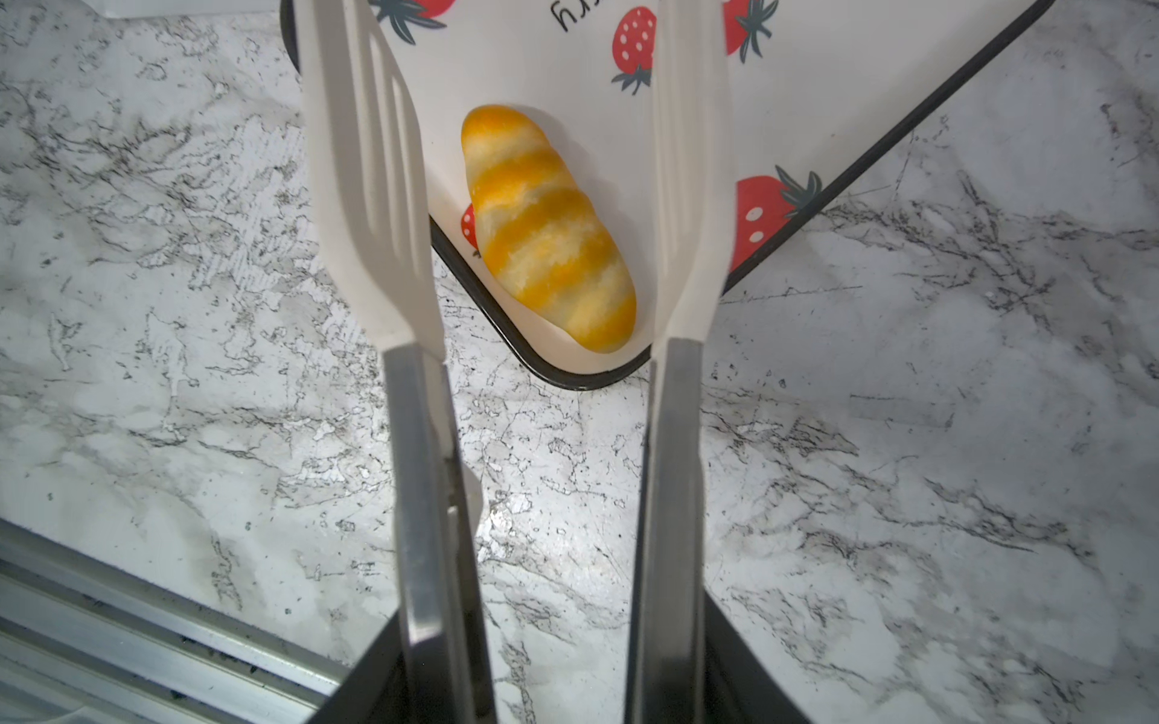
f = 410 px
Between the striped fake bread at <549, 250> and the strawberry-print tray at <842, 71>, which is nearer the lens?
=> The striped fake bread
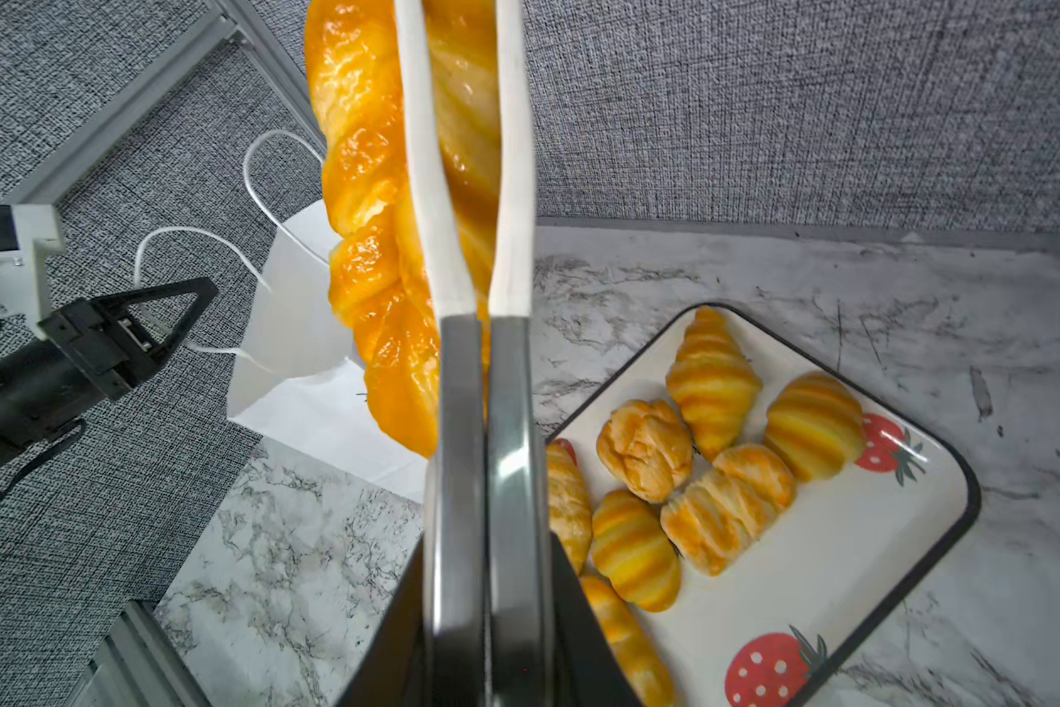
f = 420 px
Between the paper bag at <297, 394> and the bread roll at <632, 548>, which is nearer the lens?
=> The paper bag
